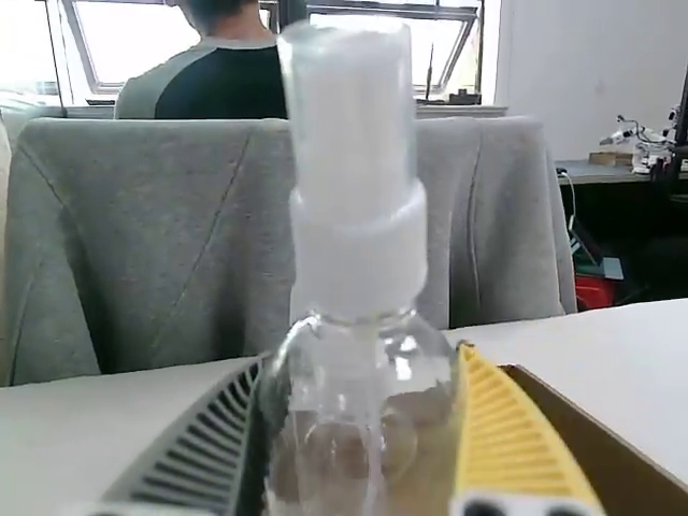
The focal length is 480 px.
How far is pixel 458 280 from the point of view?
0.51m

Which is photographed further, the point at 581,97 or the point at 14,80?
the point at 581,97

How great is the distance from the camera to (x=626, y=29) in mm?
2687

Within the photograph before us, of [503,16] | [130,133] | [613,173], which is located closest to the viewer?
[130,133]

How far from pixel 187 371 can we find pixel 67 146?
0.681 ft

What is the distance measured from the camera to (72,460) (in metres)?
0.29

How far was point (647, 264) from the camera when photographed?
1.66 meters

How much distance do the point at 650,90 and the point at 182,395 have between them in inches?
126.29

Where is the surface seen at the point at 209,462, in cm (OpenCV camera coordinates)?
(-2.4, 3.5, 8.4)

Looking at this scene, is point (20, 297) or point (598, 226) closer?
point (20, 297)

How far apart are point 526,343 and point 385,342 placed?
384 millimetres

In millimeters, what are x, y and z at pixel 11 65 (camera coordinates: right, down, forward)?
(-1439, -838, 2082)

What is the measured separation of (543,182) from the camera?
19.02 inches

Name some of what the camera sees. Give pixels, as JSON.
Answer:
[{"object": "capped bottle", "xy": [355, 323]}]

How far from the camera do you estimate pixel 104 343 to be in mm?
456

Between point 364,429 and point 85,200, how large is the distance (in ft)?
1.30

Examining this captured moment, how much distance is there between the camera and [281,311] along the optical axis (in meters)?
0.44

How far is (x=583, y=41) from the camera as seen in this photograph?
2706mm
